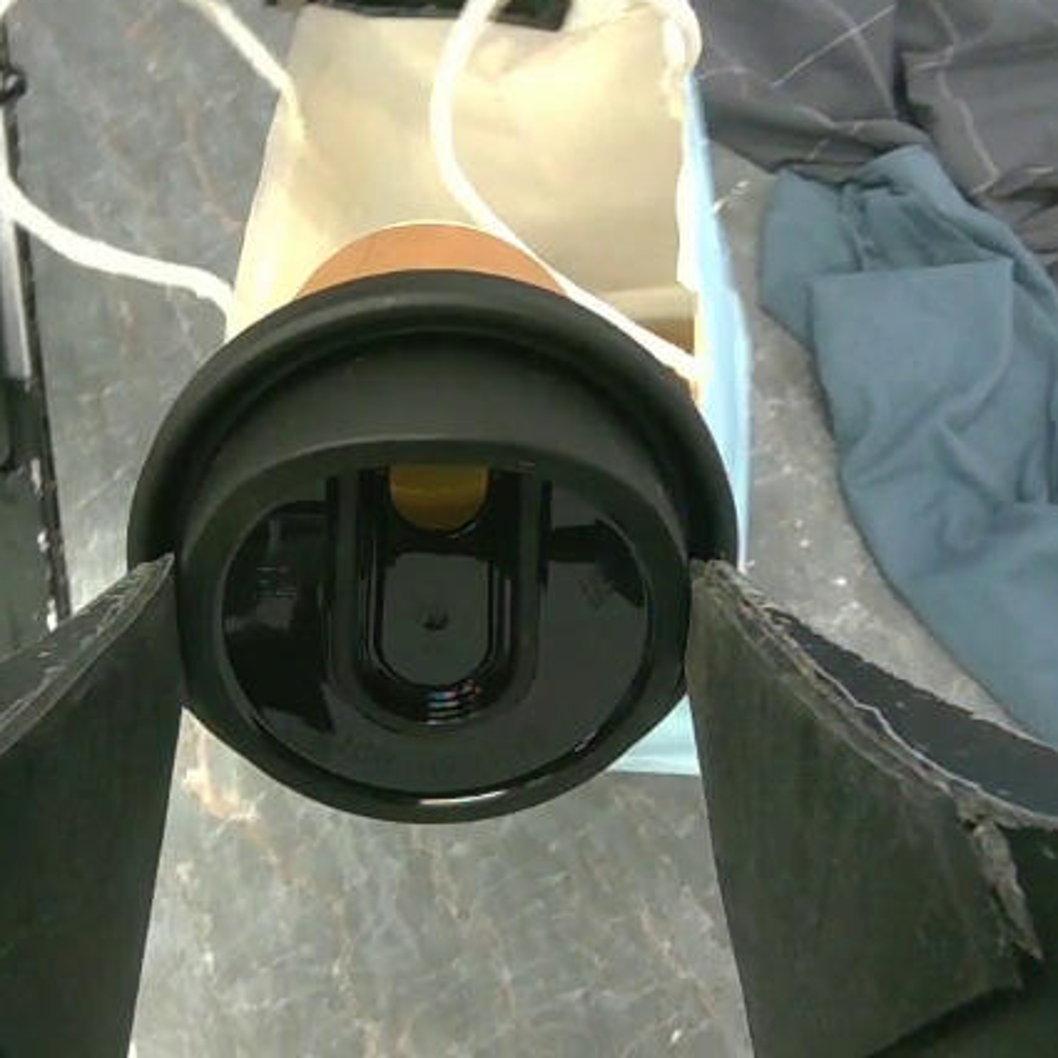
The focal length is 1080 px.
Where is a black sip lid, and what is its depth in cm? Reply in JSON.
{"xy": [436, 504], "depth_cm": 14.5}
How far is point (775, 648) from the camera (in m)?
0.109
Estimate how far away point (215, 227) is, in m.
0.570
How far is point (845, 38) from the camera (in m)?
0.635
